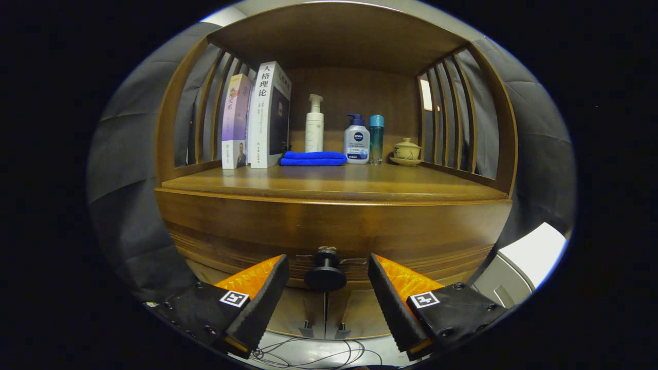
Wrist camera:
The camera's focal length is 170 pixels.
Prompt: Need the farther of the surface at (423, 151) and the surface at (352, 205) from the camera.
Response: The surface at (423, 151)

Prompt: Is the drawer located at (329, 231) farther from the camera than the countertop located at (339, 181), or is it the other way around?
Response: The countertop

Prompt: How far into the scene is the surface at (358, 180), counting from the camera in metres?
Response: Approximately 0.204 meters

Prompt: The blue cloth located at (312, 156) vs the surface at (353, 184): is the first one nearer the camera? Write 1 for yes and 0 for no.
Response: 0

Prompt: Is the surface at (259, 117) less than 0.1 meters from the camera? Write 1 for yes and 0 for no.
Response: 0

